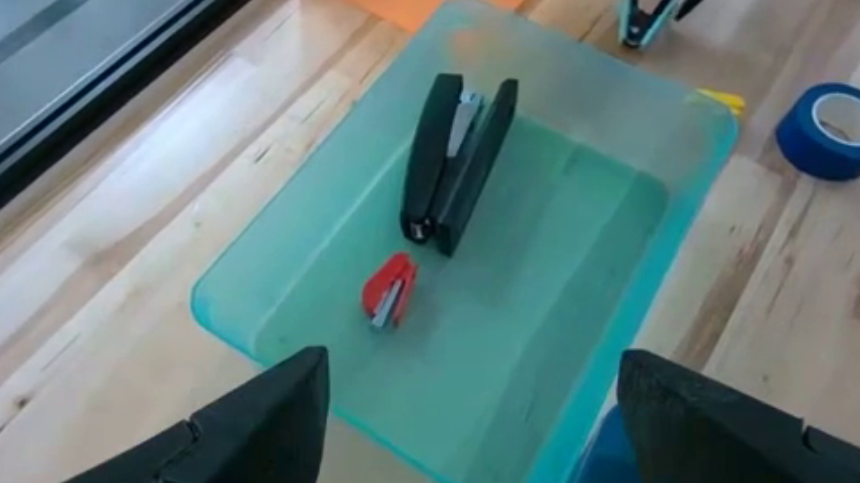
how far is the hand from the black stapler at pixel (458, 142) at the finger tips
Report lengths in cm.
27.3 centimeters.

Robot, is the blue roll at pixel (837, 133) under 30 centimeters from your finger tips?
No.

